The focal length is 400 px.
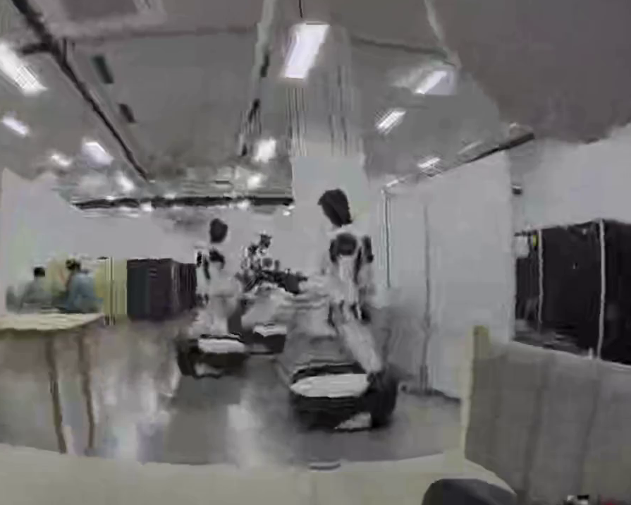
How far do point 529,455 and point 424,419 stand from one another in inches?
79.41

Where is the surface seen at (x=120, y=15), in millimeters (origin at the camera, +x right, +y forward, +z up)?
(-1517, 2809, 2127)

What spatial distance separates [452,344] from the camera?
3040mm

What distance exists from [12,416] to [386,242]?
3883 millimetres

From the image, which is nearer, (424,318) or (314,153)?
(424,318)

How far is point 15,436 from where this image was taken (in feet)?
5.755

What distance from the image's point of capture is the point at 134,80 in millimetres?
6925

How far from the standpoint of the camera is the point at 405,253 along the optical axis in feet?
12.621

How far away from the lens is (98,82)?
6724 mm

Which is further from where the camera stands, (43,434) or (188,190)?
(188,190)

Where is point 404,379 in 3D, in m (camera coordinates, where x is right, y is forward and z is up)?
(0.887, 3.678, -1.166)

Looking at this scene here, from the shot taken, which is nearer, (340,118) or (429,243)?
(429,243)

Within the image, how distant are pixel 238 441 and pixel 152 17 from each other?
3.460 meters

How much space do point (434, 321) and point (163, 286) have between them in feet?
20.645

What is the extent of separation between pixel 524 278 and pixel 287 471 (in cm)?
421.8

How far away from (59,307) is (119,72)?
4.638 meters

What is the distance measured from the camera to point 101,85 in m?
6.883

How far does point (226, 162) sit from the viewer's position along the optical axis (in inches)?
354.74

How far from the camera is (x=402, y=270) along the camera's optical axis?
3878mm

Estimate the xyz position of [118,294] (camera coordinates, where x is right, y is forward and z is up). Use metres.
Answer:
(-4.020, 7.490, -0.839)

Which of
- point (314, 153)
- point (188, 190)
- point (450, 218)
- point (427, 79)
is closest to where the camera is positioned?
point (450, 218)

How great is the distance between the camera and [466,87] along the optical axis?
7891 mm

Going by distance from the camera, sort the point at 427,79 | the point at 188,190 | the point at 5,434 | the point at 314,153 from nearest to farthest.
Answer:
1. the point at 5,434
2. the point at 314,153
3. the point at 427,79
4. the point at 188,190
